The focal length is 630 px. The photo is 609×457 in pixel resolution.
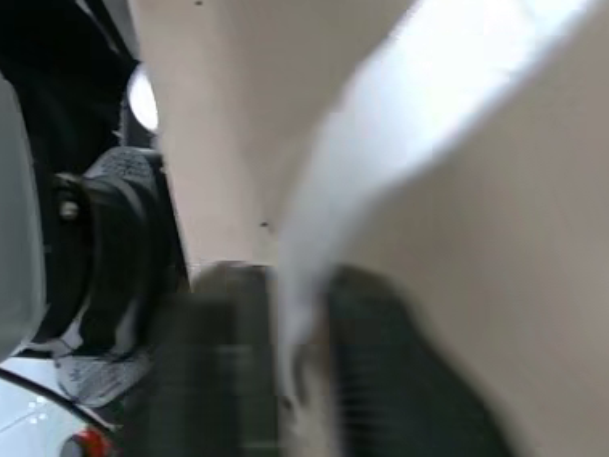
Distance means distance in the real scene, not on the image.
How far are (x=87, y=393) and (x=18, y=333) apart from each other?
0.11 metres

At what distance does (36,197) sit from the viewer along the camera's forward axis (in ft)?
0.72

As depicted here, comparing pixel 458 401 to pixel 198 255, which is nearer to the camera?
pixel 458 401

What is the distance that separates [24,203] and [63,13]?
2.352 feet

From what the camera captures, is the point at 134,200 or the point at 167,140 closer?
the point at 167,140

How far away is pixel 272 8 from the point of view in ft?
0.53

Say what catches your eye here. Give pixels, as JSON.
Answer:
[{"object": "strap", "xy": [484, 39]}]

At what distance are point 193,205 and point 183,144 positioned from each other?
0.064ft

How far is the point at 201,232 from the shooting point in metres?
0.16

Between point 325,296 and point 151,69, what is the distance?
13.3 centimetres

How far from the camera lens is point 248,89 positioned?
162 millimetres

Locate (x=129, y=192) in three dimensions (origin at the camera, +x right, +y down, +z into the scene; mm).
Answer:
(-83, -17, 289)

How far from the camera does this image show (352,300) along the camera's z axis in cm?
8.0

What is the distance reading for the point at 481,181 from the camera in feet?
0.33

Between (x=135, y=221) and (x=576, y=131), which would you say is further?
(x=135, y=221)

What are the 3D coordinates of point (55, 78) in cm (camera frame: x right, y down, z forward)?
(-34.0, -20.5, 82.0)

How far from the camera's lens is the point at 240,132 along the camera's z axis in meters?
0.16

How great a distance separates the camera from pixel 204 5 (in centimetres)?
17.9
